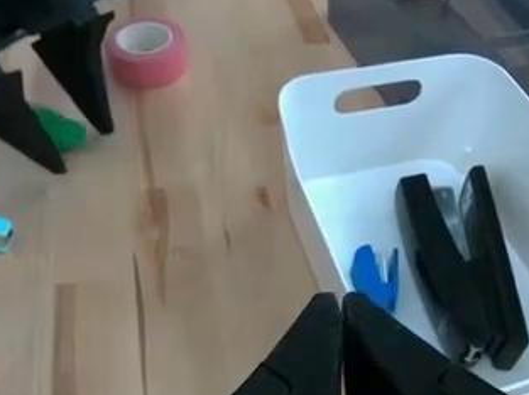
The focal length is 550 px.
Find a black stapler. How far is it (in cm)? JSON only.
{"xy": [462, 269], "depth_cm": 28.9}
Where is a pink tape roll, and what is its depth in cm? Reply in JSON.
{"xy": [146, 44], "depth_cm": 43.4}
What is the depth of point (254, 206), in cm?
35.3
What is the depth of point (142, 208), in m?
0.347
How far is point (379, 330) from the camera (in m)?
0.087
